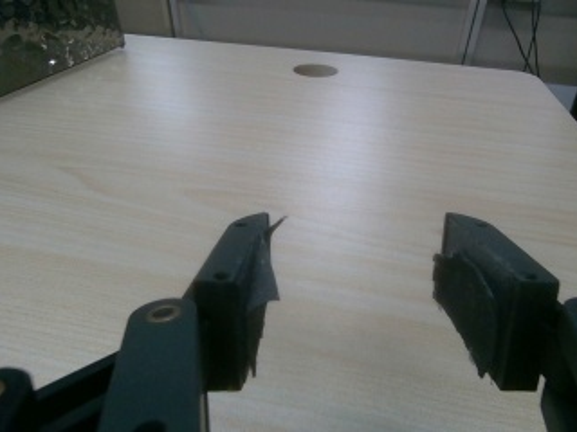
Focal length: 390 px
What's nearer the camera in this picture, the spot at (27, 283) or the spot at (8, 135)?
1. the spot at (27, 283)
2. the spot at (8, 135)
1
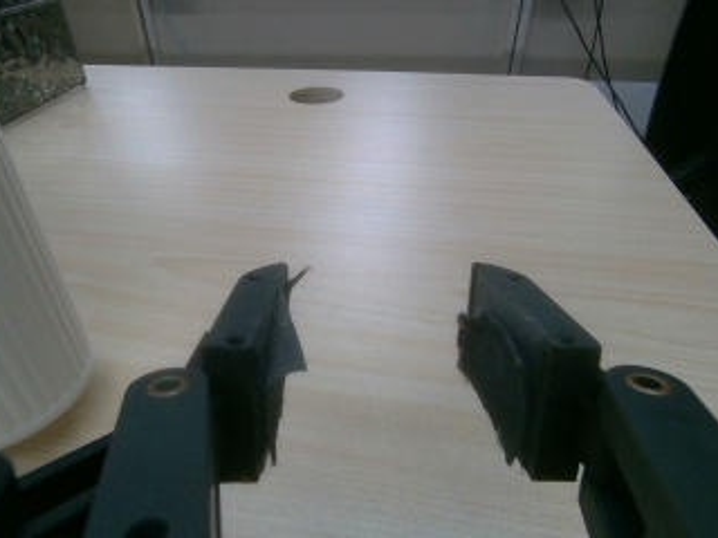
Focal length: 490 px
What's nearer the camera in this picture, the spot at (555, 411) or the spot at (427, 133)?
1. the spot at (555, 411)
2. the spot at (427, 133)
1
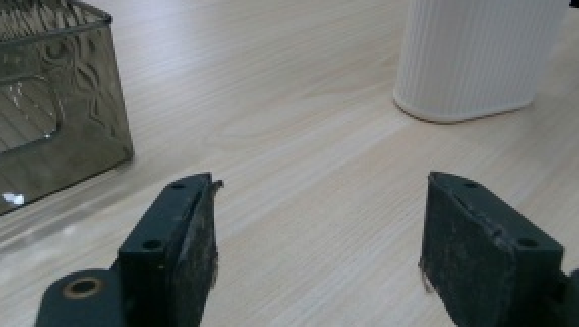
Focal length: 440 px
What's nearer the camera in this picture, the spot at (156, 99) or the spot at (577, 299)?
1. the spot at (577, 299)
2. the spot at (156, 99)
1
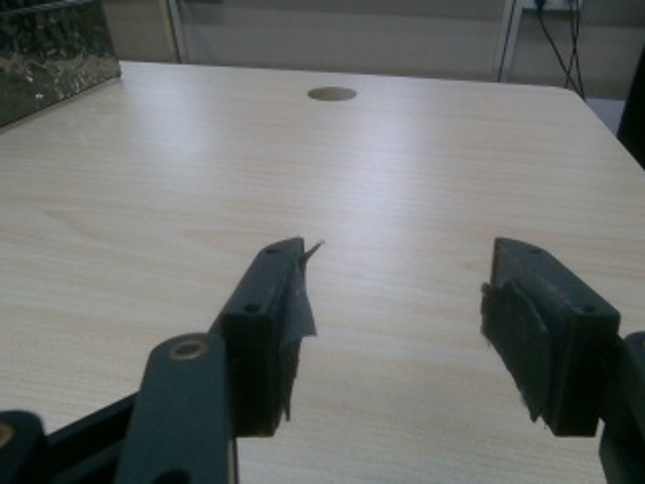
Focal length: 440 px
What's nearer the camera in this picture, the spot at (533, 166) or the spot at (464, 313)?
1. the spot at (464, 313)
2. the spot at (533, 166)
1
